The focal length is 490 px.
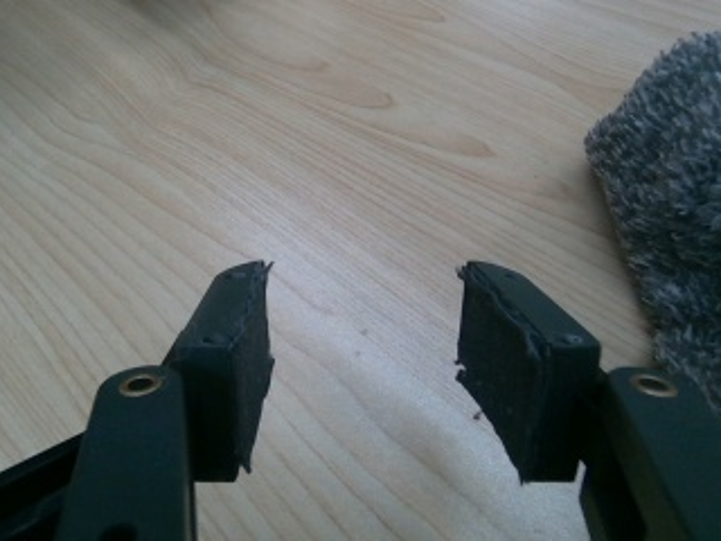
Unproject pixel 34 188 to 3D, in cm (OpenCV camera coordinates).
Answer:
(-14.5, -3.7, 20.8)

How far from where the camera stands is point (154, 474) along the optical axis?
2.03 inches

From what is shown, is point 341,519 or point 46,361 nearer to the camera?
point 341,519

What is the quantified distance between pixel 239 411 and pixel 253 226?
0.407 ft

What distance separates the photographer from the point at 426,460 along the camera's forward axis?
0.14 meters

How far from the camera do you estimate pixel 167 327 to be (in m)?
0.17

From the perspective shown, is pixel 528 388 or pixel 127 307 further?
pixel 127 307

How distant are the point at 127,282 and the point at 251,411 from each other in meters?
0.12

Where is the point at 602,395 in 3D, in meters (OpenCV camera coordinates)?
(0.034, 0.017, 0.070)

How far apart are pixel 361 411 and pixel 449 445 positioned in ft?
0.09

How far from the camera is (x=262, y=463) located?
0.15 meters

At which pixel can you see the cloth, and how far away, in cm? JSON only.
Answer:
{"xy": [715, 204], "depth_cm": 13.7}

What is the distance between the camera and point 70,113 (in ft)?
0.76

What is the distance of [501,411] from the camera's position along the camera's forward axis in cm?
8.5

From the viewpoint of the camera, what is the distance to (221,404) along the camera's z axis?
0.07 meters

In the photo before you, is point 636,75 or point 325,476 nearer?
point 325,476

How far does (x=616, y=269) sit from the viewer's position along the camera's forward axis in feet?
0.57

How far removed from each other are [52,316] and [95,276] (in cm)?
2.1
